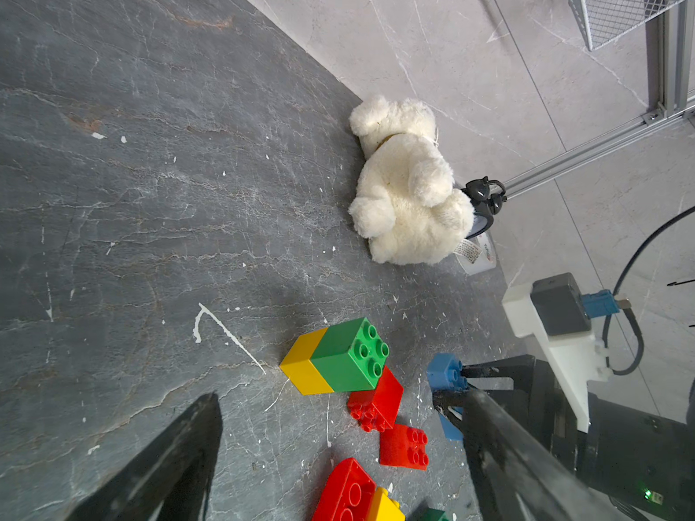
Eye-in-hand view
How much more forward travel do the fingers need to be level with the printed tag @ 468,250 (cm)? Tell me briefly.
Around 26.9 centimetres to go.
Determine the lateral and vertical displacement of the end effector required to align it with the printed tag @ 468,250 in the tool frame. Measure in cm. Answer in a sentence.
You'd move 16.1 centimetres to the right and 8.7 centimetres down.
